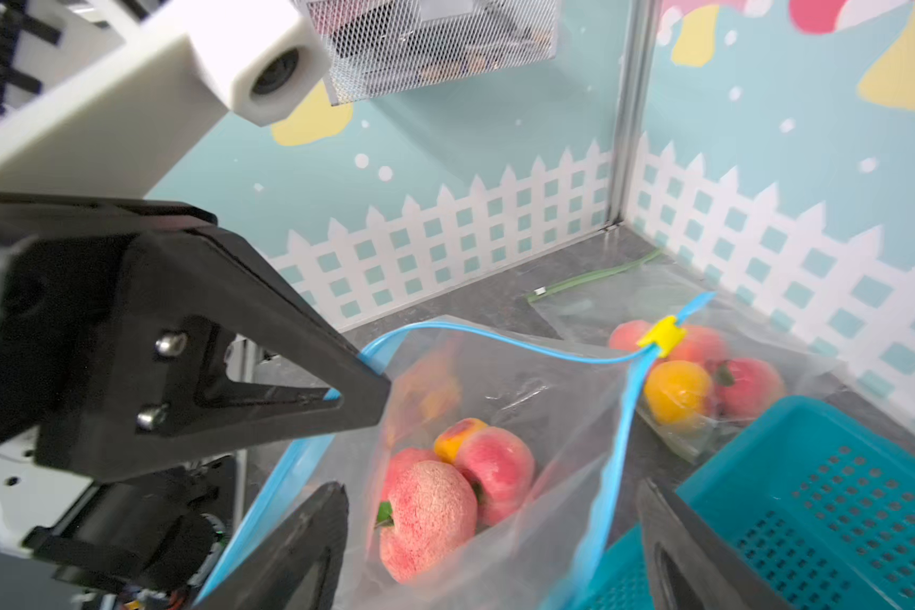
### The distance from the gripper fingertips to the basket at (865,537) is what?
40.8 centimetres

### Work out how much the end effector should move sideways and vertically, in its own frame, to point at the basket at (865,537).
32.1 centimetres right, 21.4 centimetres down

